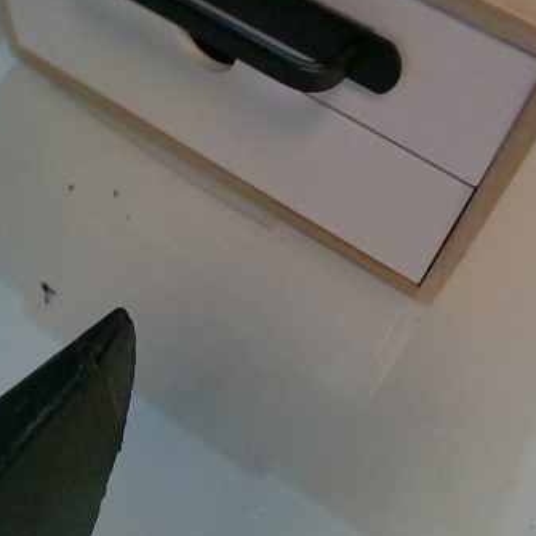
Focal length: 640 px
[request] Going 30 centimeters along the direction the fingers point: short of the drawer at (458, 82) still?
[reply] No
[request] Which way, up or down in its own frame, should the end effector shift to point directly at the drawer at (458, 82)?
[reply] You'd move down.
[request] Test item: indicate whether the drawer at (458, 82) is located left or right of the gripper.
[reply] Easy: right.
